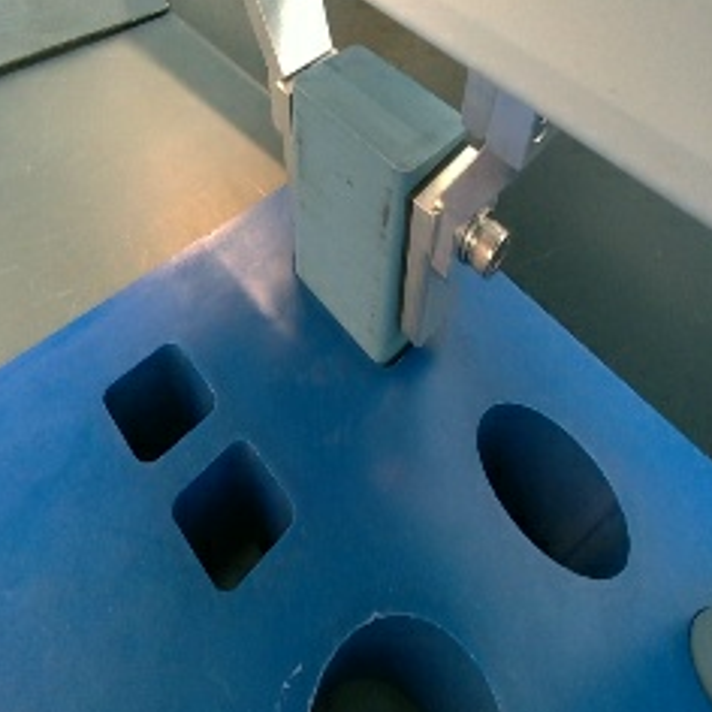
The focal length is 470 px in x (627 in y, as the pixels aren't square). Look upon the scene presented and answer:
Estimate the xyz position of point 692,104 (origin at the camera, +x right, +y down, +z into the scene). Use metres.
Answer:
(0.044, -0.025, 0.062)

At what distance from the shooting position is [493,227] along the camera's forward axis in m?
0.107

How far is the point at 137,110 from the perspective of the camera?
268mm

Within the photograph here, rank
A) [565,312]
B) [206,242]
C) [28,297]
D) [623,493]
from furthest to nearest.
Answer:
[565,312], [28,297], [206,242], [623,493]

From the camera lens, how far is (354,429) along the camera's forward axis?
0.131 meters

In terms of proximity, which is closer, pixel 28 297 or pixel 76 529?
pixel 76 529

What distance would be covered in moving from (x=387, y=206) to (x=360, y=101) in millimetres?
22

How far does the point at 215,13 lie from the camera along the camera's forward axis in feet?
0.998

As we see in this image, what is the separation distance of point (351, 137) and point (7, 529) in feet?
0.338

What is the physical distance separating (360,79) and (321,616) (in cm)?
9.8

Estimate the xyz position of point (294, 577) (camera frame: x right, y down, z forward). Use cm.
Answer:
(-1.4, 3.9, 10.9)

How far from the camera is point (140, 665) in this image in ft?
0.315

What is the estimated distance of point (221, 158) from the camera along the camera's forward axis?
10.15 inches

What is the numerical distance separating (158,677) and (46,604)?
0.089 feet

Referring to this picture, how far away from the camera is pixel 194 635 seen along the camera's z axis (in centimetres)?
10.0

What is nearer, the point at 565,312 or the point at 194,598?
the point at 194,598

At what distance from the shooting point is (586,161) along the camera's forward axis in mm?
204

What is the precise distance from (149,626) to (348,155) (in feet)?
0.297

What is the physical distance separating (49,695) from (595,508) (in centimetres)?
14.1

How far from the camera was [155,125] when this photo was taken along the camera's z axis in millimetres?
264

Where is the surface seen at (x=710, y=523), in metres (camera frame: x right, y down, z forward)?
(0.099, 0.035, 0.133)

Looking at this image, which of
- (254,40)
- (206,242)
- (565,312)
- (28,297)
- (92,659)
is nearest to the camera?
(92,659)

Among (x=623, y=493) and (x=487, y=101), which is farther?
(x=623, y=493)
